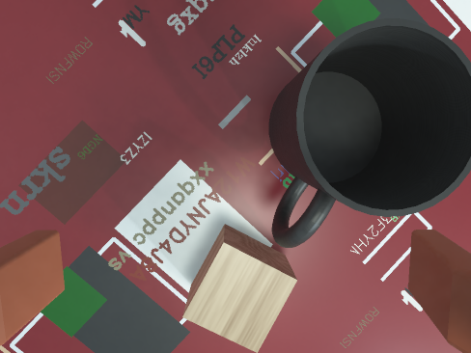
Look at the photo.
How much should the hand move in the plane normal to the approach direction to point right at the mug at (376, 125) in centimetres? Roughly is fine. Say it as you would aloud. Right by nine centimetres, then up by three centimetres.
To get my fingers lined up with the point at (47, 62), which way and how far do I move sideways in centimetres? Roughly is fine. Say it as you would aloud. Left by fourteen centimetres.
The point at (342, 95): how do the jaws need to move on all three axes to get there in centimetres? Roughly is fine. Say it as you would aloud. Right by six centimetres, then up by five centimetres, then forward by sixteen centimetres.
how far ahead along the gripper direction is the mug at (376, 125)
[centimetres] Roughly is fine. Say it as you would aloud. Sixteen centimetres.
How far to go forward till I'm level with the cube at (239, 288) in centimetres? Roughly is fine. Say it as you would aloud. Ten centimetres.
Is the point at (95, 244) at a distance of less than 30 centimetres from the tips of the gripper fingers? Yep.
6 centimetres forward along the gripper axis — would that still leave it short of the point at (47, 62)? Yep.
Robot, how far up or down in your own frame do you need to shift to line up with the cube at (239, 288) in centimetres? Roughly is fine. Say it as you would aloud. Down by six centimetres.
